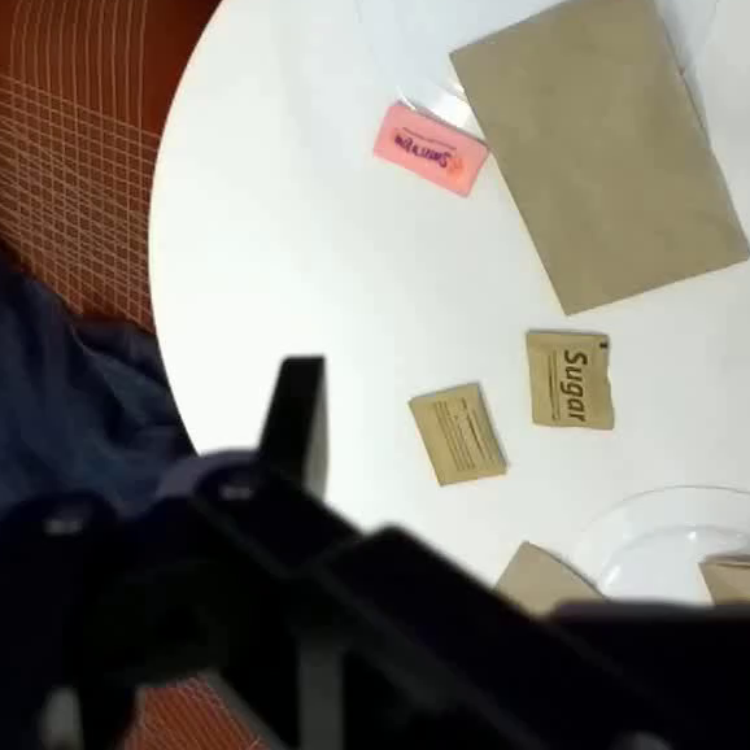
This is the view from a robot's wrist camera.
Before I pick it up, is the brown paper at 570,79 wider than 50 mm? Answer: Yep
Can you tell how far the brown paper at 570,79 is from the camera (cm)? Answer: Approx. 48.9 cm
